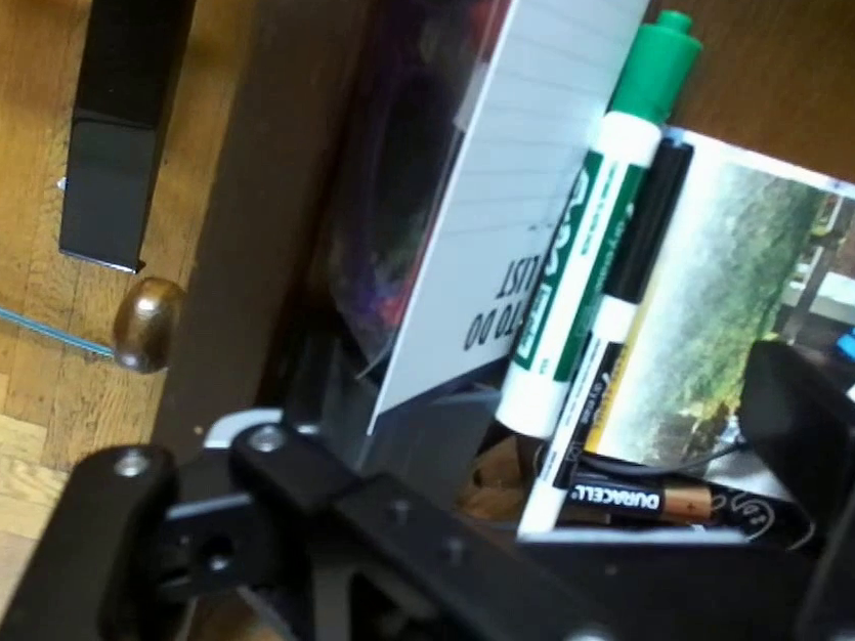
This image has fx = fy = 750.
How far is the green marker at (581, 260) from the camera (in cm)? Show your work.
Real size ~ 12.1 cm
Edges: (516, 430), (677, 13)
Size in pixels = sqrt((677 - 516)**2 + (430 - 13)**2) = 447 px
Distance from the camera = focal length * real size / size in pixels = 750 * 12.1 / 447 = 20.3 cm
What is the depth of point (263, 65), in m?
0.140
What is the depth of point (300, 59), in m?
0.140
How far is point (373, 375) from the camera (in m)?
0.188
